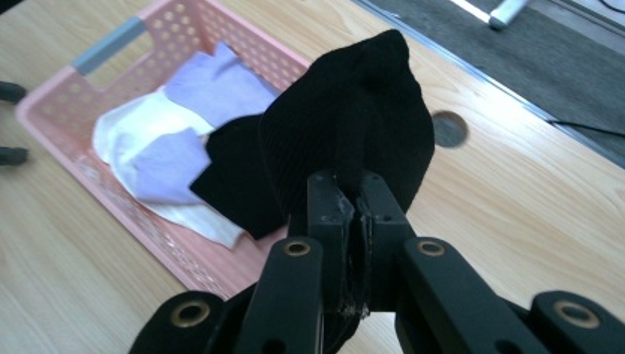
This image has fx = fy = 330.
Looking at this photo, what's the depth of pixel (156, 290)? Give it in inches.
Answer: The camera is 12.4 in from pixel (156, 290).
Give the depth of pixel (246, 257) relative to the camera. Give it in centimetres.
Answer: Maybe 32.2 cm.
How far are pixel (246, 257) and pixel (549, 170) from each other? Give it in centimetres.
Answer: Around 34.0 cm.
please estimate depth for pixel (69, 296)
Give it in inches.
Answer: About 12.3 in.
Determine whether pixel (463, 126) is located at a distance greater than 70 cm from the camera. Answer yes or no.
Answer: No
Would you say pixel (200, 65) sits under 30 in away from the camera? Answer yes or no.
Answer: Yes
